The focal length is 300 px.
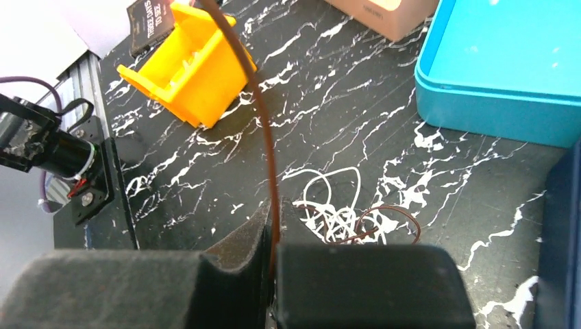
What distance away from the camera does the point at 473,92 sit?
0.210 metres

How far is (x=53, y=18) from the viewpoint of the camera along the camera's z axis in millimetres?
566

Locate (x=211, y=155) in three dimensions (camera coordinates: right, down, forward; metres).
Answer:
(-0.097, -0.015, 0.363)

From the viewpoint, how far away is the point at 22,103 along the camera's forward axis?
0.358 meters

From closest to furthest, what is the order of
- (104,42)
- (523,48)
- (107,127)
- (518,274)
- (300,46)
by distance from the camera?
(518,274)
(523,48)
(300,46)
(107,127)
(104,42)

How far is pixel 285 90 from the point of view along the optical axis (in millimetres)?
358

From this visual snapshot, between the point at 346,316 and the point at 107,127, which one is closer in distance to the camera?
the point at 346,316

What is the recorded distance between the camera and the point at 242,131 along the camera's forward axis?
1.175 feet

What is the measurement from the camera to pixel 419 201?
0.244 meters

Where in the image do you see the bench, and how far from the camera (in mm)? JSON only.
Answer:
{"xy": [205, 157], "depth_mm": 366}

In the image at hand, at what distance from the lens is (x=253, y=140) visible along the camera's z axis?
345 mm

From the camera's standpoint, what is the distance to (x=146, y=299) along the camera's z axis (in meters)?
0.030

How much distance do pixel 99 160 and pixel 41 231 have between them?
0.137 metres

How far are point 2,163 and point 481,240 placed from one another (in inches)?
19.97

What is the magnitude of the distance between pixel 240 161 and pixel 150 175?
5.55 inches

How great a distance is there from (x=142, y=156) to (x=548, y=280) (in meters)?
0.445

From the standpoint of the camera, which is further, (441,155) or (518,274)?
(441,155)

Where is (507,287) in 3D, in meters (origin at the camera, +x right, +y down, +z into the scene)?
(0.146, 0.081, 0.199)
